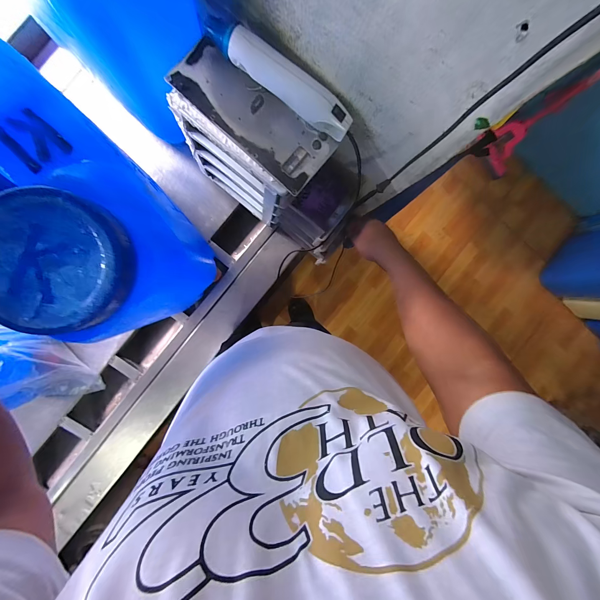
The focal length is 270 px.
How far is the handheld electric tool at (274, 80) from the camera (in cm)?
37.4
